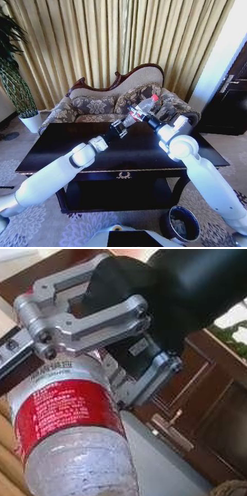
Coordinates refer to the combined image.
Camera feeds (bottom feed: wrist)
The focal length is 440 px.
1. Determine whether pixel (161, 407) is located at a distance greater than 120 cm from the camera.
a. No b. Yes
b.
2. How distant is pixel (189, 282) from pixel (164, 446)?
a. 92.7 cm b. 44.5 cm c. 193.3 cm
c.
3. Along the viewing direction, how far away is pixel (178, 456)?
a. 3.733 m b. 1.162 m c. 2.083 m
c.
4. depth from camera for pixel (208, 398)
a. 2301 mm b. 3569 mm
a.
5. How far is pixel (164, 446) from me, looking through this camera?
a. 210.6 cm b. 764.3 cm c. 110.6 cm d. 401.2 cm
a.
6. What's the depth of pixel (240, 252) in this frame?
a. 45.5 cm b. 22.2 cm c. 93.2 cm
b.
